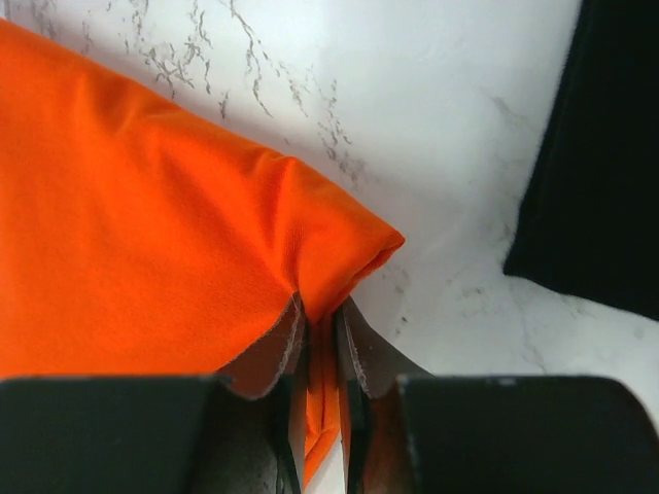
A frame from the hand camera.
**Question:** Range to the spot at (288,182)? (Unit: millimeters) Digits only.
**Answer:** 142

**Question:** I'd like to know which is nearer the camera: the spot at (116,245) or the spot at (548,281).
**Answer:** spot at (548,281)

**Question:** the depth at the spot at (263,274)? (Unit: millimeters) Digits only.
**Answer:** 156

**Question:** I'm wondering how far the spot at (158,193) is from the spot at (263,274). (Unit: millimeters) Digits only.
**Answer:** 53

